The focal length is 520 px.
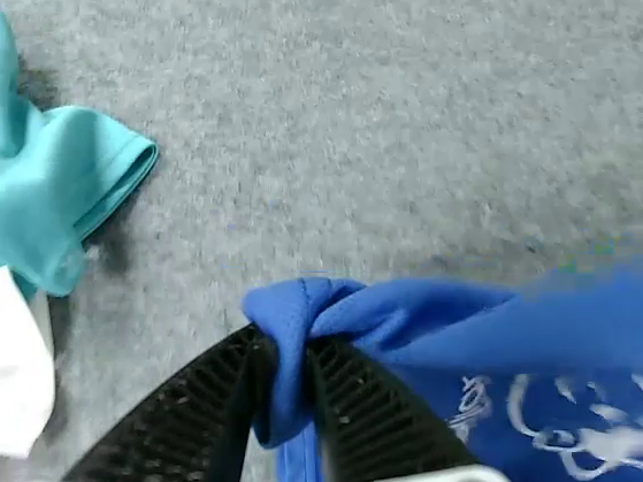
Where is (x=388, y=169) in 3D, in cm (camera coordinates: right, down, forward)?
(3.8, -4.1, 30.0)

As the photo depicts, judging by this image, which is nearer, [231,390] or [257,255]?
[231,390]

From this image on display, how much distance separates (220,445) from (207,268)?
201mm

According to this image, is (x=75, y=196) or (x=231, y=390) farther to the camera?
(x=75, y=196)

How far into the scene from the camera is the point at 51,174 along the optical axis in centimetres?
24.2

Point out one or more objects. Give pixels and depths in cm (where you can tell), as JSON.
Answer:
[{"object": "blue shirt", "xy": [319, 312]}, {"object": "teal shirt", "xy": [31, 174], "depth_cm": 23.6}]

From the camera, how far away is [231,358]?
0.117 metres

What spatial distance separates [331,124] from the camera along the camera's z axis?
1.009ft

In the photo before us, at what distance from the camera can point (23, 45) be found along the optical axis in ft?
1.063

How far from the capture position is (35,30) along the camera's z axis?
328 mm

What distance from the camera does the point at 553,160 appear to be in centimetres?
30.3

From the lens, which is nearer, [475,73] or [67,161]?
[67,161]

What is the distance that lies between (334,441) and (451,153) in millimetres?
238

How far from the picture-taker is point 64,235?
246 mm

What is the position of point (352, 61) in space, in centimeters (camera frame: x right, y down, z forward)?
(1.9, -10.9, 32.0)

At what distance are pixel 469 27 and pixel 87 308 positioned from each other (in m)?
0.279

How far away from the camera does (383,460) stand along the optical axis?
86mm

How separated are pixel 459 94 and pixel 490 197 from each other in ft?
0.217
